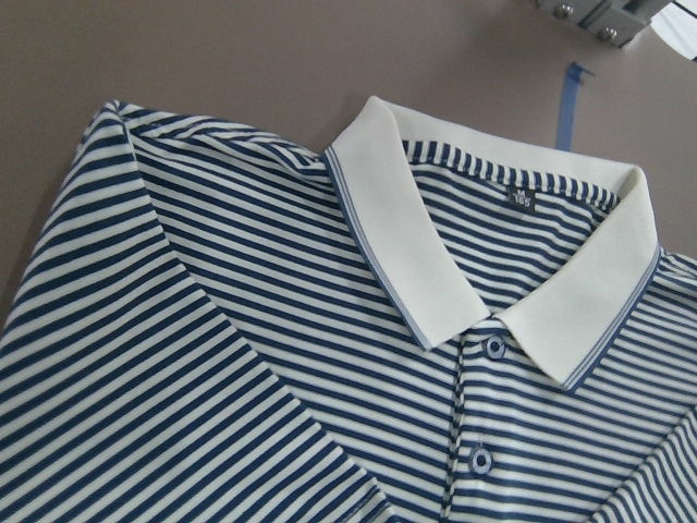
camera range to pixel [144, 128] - 0.206 metres
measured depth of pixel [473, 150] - 0.256 metres
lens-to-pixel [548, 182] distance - 0.263 metres
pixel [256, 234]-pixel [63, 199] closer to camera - pixel [63, 199]
